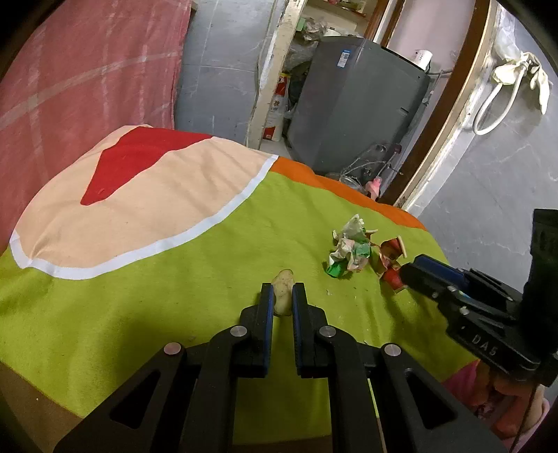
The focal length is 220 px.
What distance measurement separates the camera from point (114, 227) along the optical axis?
95 mm

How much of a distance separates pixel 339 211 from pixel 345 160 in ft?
3.139

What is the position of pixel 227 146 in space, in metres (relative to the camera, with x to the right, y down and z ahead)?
(-0.057, -0.097, 0.216)

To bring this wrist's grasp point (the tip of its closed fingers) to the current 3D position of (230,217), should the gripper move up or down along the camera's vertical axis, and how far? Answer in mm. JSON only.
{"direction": "up", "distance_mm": 47}

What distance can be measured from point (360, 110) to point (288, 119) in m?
0.643

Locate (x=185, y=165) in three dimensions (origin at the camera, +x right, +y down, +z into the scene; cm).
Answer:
(-7.6, -5.6, 15.4)

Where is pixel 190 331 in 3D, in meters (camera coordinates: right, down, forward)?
(-0.044, 0.048, 0.091)

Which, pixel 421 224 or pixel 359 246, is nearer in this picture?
pixel 359 246

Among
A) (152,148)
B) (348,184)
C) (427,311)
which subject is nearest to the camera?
(152,148)

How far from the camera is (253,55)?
0.379 m

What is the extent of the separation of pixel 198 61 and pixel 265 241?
1.647 feet

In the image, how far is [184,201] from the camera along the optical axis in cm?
13.8

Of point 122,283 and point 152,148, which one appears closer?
point 122,283

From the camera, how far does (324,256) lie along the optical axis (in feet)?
0.572

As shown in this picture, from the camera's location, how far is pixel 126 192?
11.2 cm

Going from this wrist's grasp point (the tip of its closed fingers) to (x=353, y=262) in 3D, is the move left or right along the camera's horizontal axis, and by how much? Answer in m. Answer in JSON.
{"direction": "right", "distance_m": 0.056}

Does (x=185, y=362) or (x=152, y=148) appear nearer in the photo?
(x=185, y=362)

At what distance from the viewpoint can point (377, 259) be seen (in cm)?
18.0

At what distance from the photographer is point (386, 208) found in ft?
0.951

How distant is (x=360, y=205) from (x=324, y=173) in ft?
2.994

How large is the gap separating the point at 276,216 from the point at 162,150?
0.114 m

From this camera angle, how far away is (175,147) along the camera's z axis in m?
0.162

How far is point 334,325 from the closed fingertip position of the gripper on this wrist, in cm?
4.7

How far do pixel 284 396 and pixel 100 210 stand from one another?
0.147 m

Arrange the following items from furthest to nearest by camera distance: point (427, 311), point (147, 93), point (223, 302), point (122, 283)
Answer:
1. point (147, 93)
2. point (427, 311)
3. point (223, 302)
4. point (122, 283)

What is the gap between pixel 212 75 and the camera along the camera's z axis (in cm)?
39.7

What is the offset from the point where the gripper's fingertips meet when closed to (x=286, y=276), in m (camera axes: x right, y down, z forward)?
(0.004, -0.009, 0.000)
